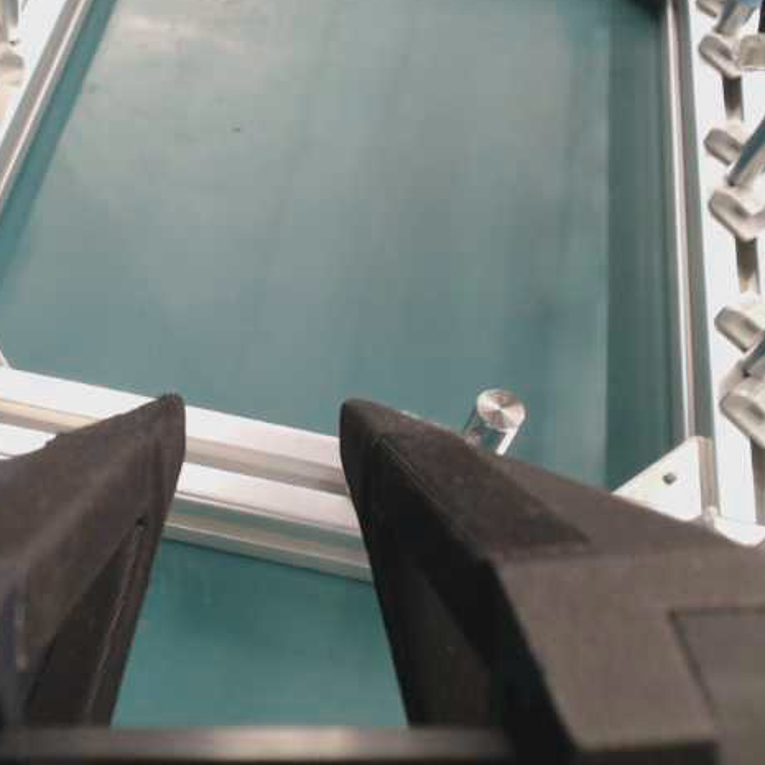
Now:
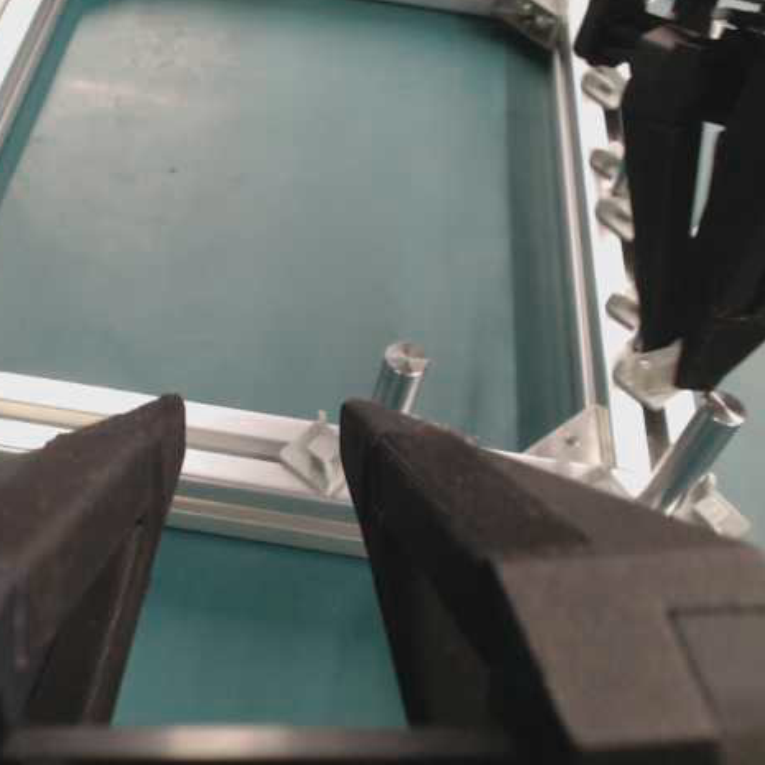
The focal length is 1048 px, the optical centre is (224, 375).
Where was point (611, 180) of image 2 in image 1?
[728, 165]
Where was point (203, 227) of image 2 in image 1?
[269, 200]
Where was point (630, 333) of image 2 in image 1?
[742, 354]
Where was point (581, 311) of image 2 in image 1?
[685, 325]
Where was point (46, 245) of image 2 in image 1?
[98, 216]
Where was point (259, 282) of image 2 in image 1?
[328, 266]
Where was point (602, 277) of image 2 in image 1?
[713, 284]
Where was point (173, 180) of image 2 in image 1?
[238, 142]
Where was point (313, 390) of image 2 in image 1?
[382, 397]
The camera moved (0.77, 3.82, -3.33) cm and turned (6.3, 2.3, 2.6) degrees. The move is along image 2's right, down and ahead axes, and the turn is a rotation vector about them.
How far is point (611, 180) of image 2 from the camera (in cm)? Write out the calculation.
Match in image 1: (728, 165)
Lens distortion: small
Without the rotation = (728, 165) rotated by (-6.3, -2.3, -2.6) degrees = (662, 265)
Parallax in y = 265 − 180 = 85 px
Pixels from centre = 265 − 375 = -110 px
Depth = (focal length × move down − pixels from centre × move ahead) / parallax = (1048 × 3.82 − (-110) × (-3.33)) / 85 = (4003.36 − 366.3) / 85 = 3637.06 / 85 = 42.8 cm
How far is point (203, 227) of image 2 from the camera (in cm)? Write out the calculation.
Match in image 1: (269, 200)
Lens distortion: small
Without the rotation = (269, 200) rotated by (-6.3, -2.3, -2.6) degrees = (221, 316)
Parallax in y = 316 − 227 = 89 px
Pixels from centre = 316 − 375 = -59 px
Depth = (focal length × move down − pixels from centre × move ahead) / parallax = (1048 × 3.82 − (-59) × (-3.33)) / 89 = (4003.36 − 196.47) / 89 = 3806.89 / 89 = 42.8 cm
